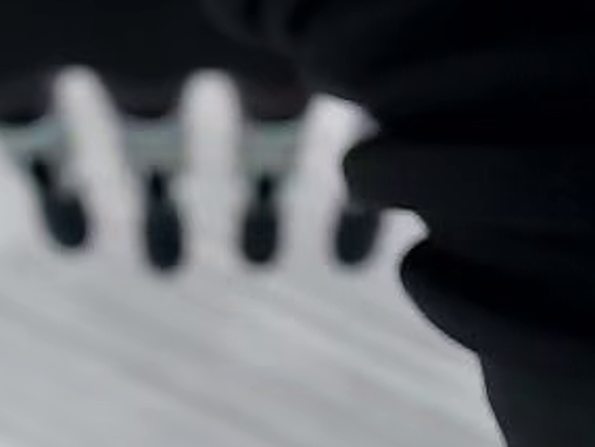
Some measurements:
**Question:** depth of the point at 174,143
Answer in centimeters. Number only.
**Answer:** 15.4

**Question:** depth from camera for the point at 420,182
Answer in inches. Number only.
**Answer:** 2.9

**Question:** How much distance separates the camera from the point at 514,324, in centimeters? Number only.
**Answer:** 7.2

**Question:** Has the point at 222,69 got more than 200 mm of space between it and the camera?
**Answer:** no

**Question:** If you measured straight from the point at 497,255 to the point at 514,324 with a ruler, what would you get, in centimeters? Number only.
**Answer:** 0.8

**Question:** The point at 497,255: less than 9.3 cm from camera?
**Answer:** yes

